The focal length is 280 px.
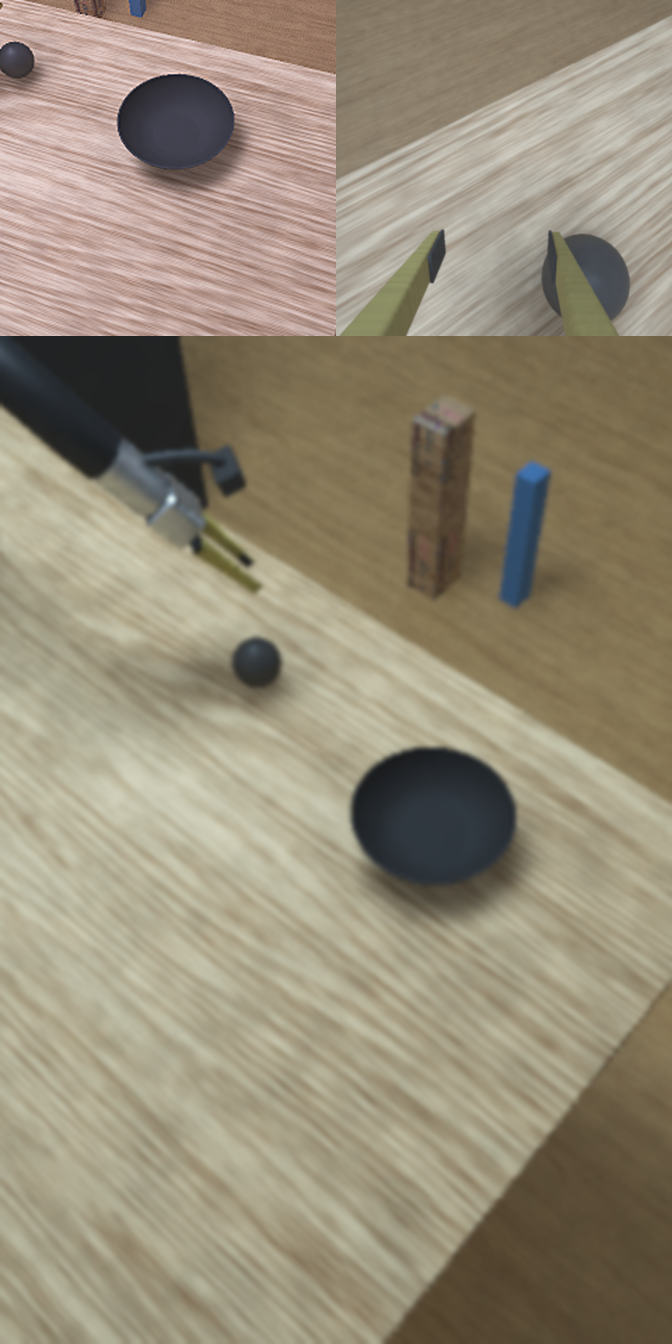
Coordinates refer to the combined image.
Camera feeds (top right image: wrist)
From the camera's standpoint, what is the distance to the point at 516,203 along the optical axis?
0.263 meters

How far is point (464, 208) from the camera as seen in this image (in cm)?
25.8

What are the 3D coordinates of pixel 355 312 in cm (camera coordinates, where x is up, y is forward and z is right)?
(-11.2, 22.7, -11.5)

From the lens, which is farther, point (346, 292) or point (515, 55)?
point (515, 55)

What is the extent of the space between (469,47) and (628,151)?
1.333m

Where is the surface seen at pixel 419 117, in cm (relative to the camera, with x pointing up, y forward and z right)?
(22.6, 129.7, -38.2)

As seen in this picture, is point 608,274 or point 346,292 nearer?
point 608,274

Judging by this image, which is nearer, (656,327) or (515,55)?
(656,327)

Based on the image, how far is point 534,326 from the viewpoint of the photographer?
231mm

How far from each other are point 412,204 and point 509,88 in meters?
1.209

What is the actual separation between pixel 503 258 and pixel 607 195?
118mm

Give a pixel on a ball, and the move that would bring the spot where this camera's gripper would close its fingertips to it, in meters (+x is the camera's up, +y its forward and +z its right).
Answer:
(597, 271), offset (-0.033, 0.042, 0.066)

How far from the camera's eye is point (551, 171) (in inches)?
10.86

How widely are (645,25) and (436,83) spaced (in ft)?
4.095

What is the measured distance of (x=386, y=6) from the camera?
1485 mm

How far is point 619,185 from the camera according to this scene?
0.276 m

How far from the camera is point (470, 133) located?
0.928ft

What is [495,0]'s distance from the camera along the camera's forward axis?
1560mm
